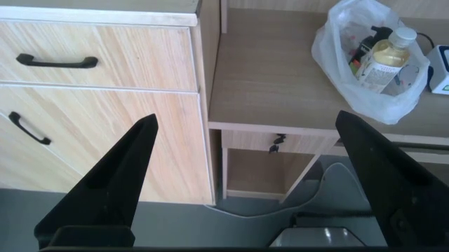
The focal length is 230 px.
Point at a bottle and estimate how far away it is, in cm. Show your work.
Position in the image: (386, 59)
Endpoints: (374, 45), (400, 69)
Size in the image = sqrt((400 - 374)^2 + (69 - 45)^2) = 35 px
True size: about 6.8 cm
Distance = focal length * true size / size in the image = 230 * 6.8 / 35 = 44.7 cm
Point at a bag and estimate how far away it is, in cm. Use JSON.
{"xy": [354, 15], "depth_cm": 61.3}
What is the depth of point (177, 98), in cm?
43.8
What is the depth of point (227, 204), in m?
1.121
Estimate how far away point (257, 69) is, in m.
0.613
